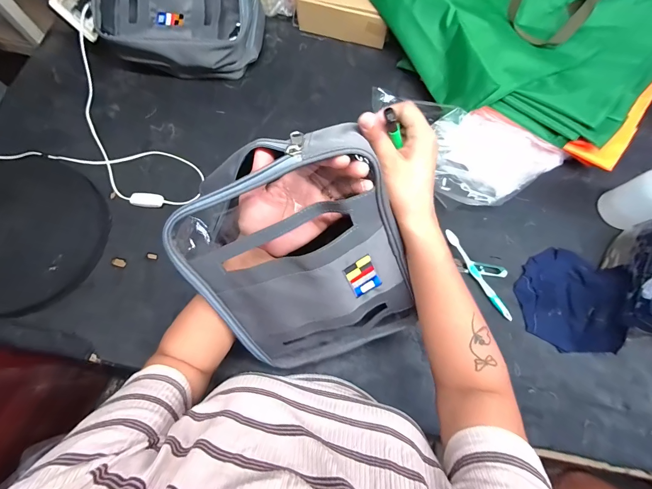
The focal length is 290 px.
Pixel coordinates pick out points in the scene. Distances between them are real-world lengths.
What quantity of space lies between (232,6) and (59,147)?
454 millimetres

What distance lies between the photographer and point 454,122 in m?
0.571

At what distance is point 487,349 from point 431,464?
4.65 inches

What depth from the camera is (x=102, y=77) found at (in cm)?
63.5

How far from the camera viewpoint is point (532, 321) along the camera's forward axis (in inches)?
19.09

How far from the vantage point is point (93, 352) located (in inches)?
18.55

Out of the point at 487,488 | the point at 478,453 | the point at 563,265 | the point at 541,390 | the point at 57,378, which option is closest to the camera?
the point at 487,488

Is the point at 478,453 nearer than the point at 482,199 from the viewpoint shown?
Yes

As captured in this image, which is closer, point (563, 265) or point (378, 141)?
point (378, 141)

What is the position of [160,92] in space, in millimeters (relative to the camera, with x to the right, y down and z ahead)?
(-358, -329, 625)

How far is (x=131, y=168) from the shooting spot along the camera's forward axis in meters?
0.572

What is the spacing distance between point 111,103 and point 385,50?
2.020ft

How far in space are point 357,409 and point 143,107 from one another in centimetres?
69.5

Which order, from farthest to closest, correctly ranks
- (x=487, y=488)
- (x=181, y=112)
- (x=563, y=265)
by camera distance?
1. (x=181, y=112)
2. (x=563, y=265)
3. (x=487, y=488)

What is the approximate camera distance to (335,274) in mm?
291

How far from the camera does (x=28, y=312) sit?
46.6cm

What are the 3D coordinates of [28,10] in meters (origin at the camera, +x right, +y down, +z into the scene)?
(-1.109, -0.871, 1.078)

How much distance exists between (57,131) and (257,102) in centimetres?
40.5

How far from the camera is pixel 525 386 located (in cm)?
46.1

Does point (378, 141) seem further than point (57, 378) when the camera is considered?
No

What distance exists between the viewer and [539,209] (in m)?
0.549

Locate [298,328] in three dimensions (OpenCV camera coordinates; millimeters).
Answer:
(-33, 100, 347)

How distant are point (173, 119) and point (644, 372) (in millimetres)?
970
